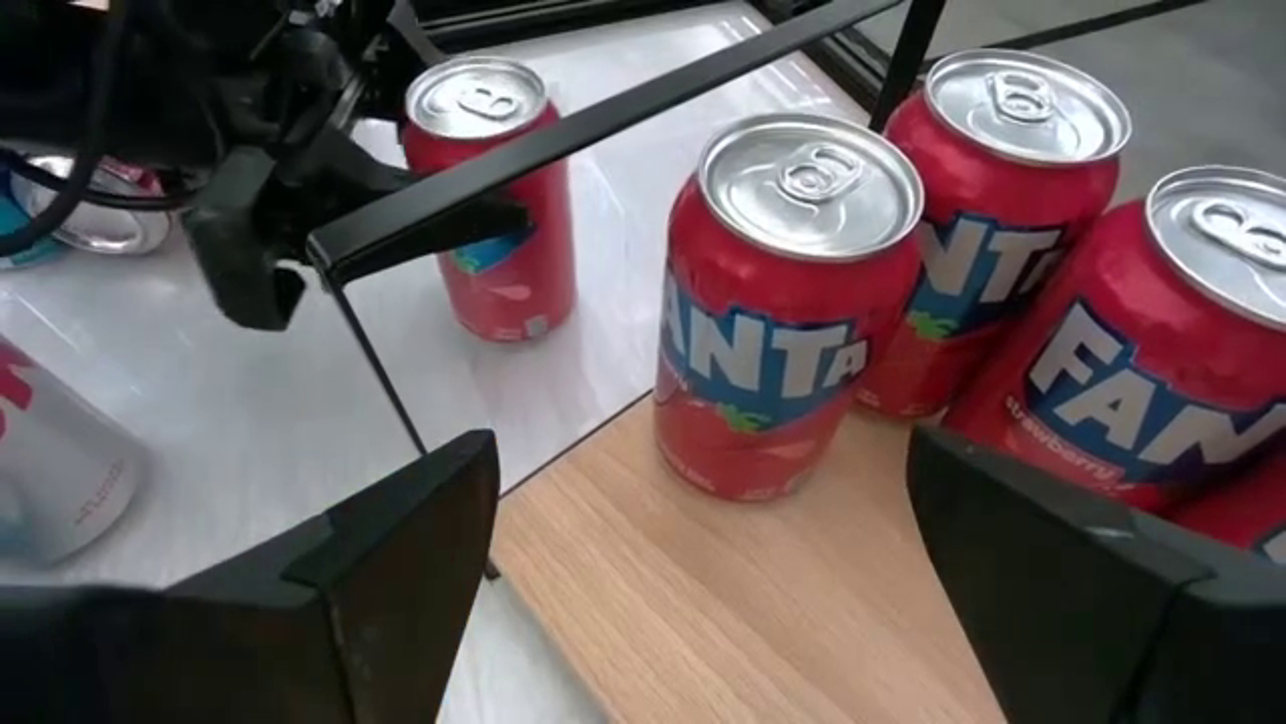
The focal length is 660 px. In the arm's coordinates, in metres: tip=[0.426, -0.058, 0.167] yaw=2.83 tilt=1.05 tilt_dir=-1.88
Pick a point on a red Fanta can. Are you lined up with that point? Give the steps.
Red Fanta can: pixel (792, 262)
Where the gripper would land if it went straight down: (673, 674)
Offset right in the image ≈ 0.024 m
Offset up in the image ≈ 0.057 m
Image right, in the arm's axes = (cos(yaw), sin(yaw)) = (cos(2.83), sin(2.83)) = (-0.952, 0.307)
Image up, in the arm's axes = (-sin(yaw), cos(yaw)) = (-0.307, -0.952)
Move = offset right × image right + offset up × image up = 0.024 × (-0.952, 0.307) + 0.057 × (-0.307, -0.952) = (-0.040, -0.047) m
New position = tip + move = (0.426, -0.058) + (-0.040, -0.047) = (0.386, -0.105) m
Length of the move = √((-0.040)² + (-0.047)²) = 0.062 m
Lined up (within 0.02 m)? 0.062 ≥ 0.02, so no
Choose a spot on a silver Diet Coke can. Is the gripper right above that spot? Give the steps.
Silver Diet Coke can: pixel (73, 461)
Where the gripper would land if it went straight down: (673, 674)
Offset right in the image ≈ -0.219 m
Offset up in the image ≈ 0.069 m
Image right, in the arm's axes = (cos(yaw), sin(yaw)) = (cos(2.83), sin(2.83)) = (-0.952, 0.307)
Image up, in the arm's axes = (-sin(yaw), cos(yaw)) = (-0.307, -0.952)
Move = offset right × image right + offset up × image up = -0.219 × (-0.952, 0.307) + 0.069 × (-0.307, -0.952) = (0.187, -0.133) m
New position = tip + move = (0.426, -0.058) + (0.187, -0.133) = (0.613, -0.191) m
Length of the move = √(0.187² + (-0.133)²) = 0.229 m
Lined up (within 0.02 m)? 0.229 ≥ 0.02, so no
